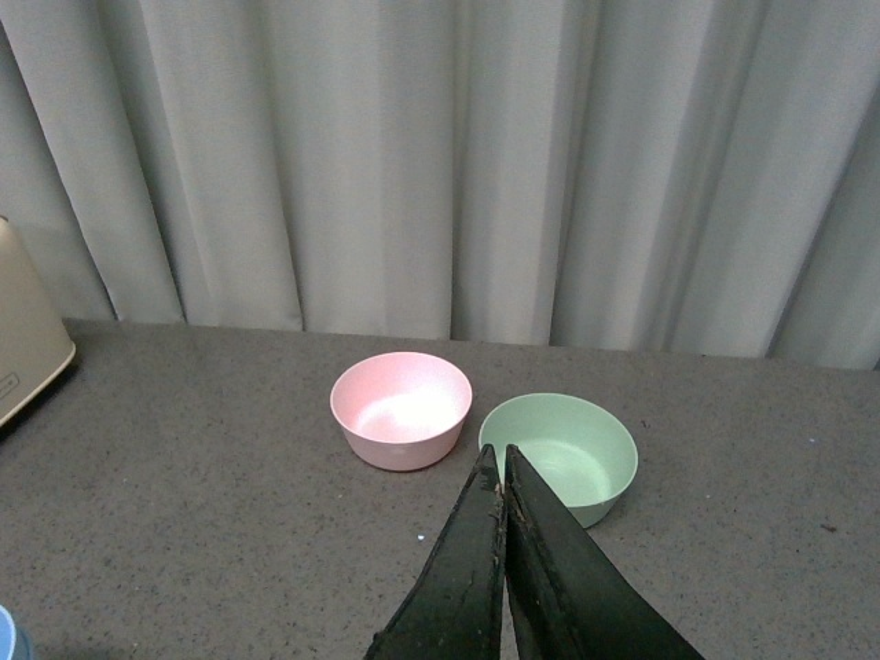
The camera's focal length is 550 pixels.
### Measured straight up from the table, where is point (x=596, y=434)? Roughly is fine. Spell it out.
one inch

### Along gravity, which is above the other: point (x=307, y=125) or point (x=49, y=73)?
point (x=49, y=73)

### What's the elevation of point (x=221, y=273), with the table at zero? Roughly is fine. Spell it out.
three inches

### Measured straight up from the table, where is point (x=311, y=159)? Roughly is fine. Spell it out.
eight inches

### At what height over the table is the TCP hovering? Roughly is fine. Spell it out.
ten inches

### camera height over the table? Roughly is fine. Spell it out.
thirteen inches

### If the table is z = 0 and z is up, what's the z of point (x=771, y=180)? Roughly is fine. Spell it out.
seven inches

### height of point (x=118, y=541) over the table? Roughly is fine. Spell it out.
zero inches

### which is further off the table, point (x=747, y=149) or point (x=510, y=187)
point (x=747, y=149)

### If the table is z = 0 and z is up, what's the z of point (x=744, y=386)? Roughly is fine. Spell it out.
zero inches

